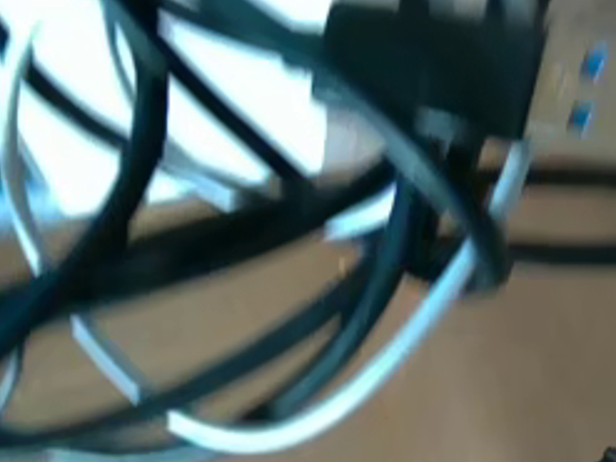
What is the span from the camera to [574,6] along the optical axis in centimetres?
35.1

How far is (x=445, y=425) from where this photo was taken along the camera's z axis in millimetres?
724

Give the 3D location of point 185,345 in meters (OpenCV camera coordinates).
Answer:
(-0.152, 0.147, 1.044)

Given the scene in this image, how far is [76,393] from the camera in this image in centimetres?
101.4

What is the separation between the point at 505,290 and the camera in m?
0.502

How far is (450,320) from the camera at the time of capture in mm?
638

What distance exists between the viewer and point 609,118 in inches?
13.32

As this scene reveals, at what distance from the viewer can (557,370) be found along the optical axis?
44.4 centimetres

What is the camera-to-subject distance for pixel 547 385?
461 millimetres

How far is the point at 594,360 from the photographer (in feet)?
1.293
